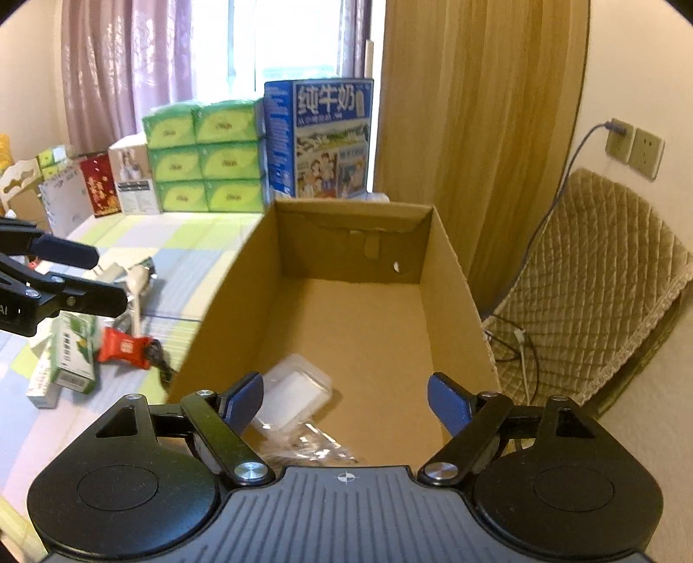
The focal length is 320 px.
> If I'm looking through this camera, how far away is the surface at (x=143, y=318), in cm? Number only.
41.2
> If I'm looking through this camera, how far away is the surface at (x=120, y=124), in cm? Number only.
125.1
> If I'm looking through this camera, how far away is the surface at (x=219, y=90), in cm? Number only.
137.0
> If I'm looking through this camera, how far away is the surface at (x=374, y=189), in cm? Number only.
74.6
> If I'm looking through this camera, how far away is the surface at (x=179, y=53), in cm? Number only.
108.3
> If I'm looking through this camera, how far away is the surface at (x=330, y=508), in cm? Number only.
4.8
